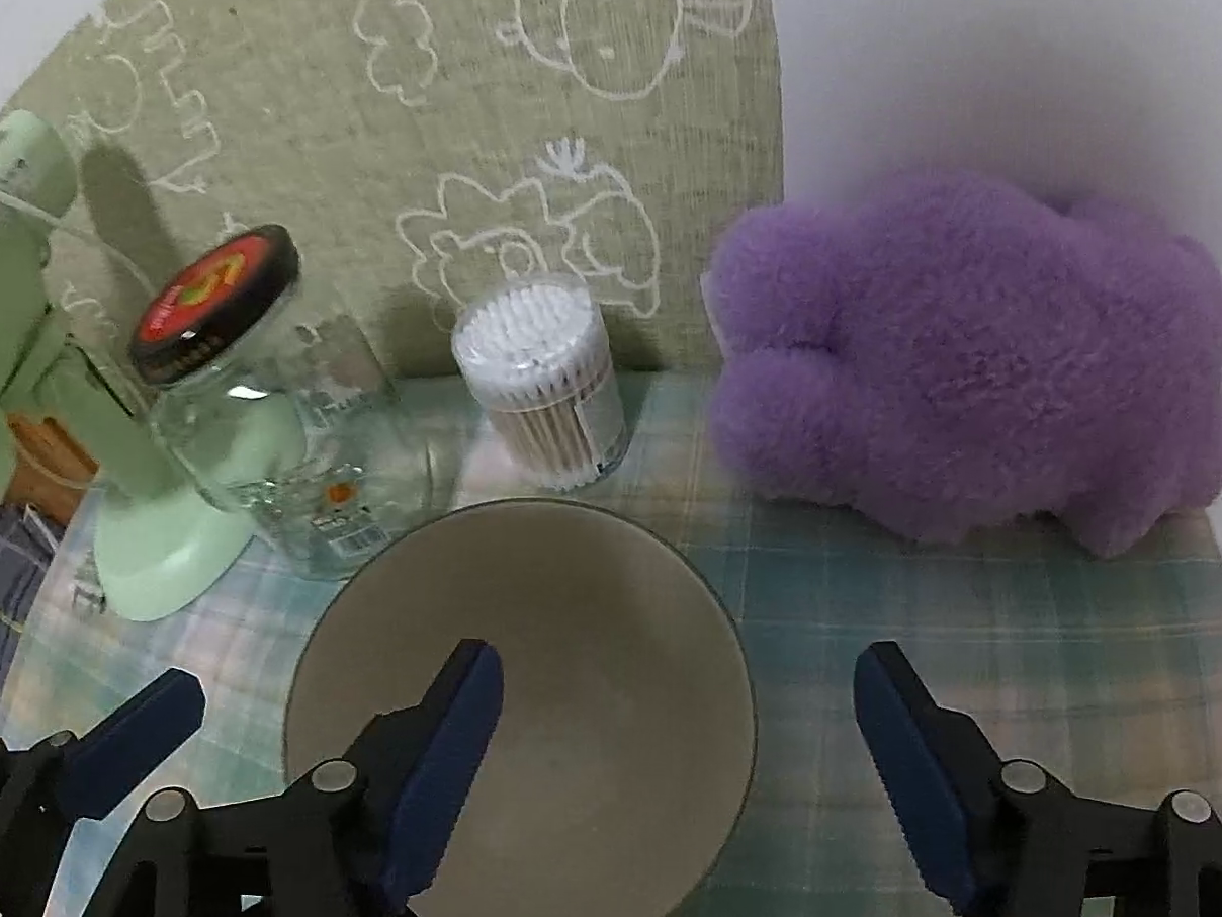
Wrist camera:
1. In the real world, how wide is the white-lidded container at x=532, y=346? Answer in a sentence.
The true width of the white-lidded container at x=532, y=346 is 5.0 cm.
2. Looking at this photo, is the white-lidded container at x=532, y=346 or the purple plush at x=948, y=355 farther from where the picture was taken? Answer in a sentence.
Looking at the white-lidded container at x=532, y=346 and the purple plush at x=948, y=355, the one further back is the white-lidded container.
3. Along the viewing direction, how far away is the dark lid at x=212, y=301? Answer in a sentence.
The dark lid at x=212, y=301 lies at roughly 14.6 cm from the camera.
4. Could you tell me how far apart the purple plush at x=948, y=355 and the white-lidded container at x=532, y=346 really are? Answer in a sentence.
The distance from the purple plush at x=948, y=355 to the white-lidded container at x=532, y=346 is 14.1 cm.
